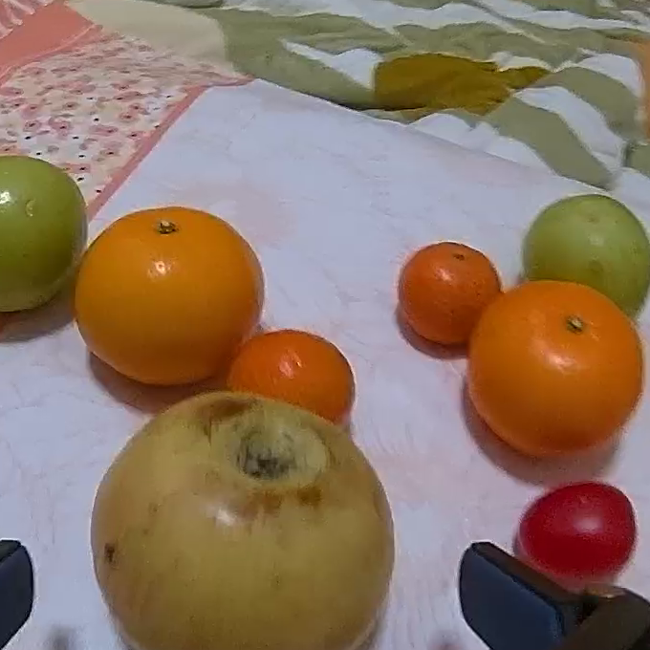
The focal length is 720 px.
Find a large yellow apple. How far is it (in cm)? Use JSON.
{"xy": [244, 550], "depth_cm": 13.8}
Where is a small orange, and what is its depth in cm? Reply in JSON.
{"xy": [557, 359], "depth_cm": 19.3}
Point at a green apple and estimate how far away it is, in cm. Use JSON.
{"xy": [10, 234], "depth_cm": 22.2}
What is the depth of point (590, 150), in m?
0.605
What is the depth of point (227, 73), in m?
0.414
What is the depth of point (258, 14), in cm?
79.3
